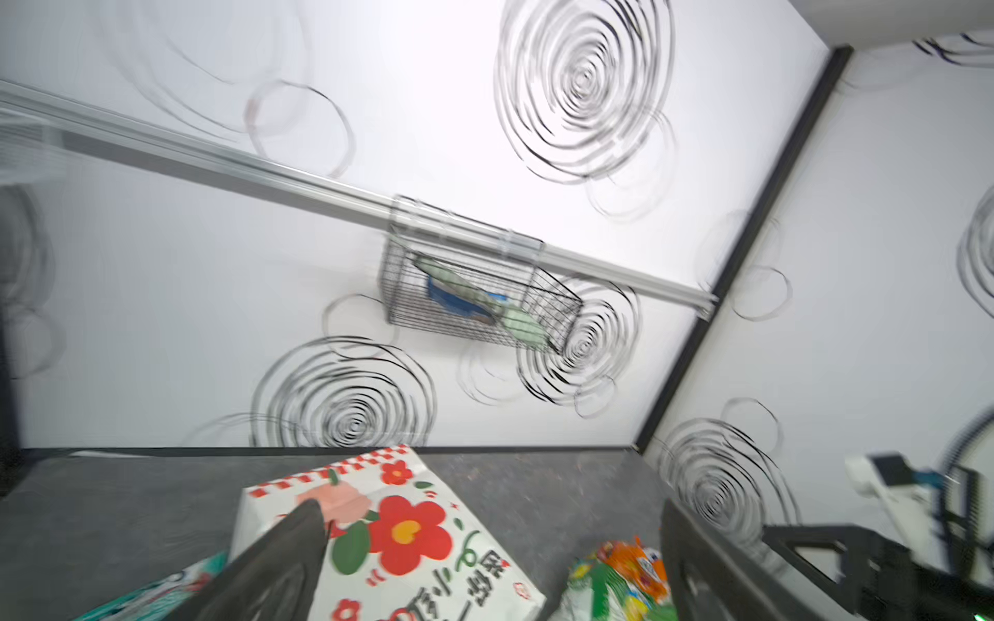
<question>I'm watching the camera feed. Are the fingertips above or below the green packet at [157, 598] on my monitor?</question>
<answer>above</answer>
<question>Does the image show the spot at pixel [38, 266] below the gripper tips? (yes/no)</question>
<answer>no</answer>
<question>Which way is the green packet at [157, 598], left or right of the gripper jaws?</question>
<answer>left</answer>
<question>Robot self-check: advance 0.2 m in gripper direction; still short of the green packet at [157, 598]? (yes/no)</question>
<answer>no</answer>
